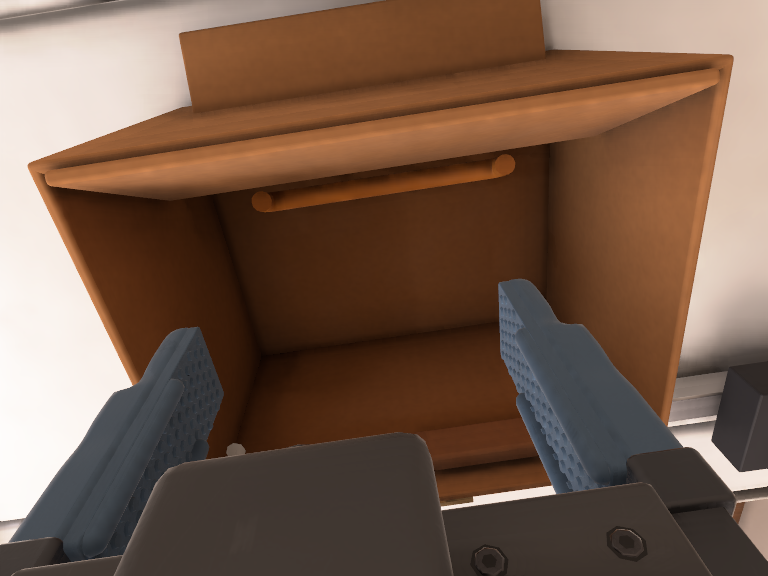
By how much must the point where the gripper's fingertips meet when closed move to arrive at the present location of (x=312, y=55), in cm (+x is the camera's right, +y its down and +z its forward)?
(-3.1, -15.0, 11.5)

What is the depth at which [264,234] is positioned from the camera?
14.99 inches

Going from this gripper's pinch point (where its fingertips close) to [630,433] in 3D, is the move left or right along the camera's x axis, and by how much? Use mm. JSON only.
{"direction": "right", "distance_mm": 55}

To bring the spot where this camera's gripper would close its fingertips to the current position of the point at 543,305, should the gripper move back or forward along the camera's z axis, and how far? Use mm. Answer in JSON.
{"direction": "back", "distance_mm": 24}

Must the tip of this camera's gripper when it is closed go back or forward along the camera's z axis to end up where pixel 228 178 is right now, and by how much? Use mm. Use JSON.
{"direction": "forward", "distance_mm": 70}

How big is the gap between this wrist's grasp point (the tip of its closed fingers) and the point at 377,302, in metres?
0.26

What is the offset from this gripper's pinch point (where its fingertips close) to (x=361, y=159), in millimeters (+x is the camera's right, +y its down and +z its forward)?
(-1, -79, 73)

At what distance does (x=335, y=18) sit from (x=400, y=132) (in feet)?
0.44

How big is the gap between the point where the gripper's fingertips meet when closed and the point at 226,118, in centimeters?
13.5

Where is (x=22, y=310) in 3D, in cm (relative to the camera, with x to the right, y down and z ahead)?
(-30.8, 1.9, 40.7)

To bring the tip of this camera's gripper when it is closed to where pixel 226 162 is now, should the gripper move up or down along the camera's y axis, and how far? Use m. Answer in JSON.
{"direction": "up", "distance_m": 0.066}

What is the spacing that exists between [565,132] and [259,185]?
0.17 m

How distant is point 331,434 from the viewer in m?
0.33

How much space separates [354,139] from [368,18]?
133mm

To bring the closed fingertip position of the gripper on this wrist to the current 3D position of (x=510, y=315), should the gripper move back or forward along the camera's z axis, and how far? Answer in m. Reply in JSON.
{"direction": "back", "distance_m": 0.018}

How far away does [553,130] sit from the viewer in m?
0.23

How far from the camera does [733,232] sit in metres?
0.41

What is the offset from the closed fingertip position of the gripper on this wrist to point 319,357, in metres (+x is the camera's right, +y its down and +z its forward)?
(-0.047, 0.044, 0.262)

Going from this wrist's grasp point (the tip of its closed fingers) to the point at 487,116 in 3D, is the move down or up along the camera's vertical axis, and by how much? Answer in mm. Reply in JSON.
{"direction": "up", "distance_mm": 80}

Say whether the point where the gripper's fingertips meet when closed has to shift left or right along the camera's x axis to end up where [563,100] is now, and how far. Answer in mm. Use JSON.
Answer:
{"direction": "right", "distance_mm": 75}
